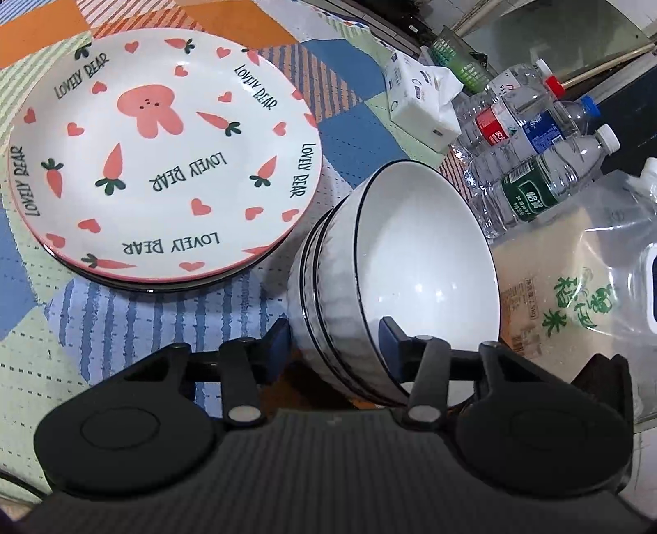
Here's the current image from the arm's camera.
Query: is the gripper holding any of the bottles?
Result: no, none of them
Query: Distance of the patchwork tablecloth at 136,325 from the lens?
Result: 139 millimeters
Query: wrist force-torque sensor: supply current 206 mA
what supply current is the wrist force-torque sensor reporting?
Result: 206 mA
Query: Find the depth of the point at 483,88.
Result: 426 millimeters
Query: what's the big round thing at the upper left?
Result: plate with carrots and hearts
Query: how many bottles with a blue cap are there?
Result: There is one bottle with a blue cap.
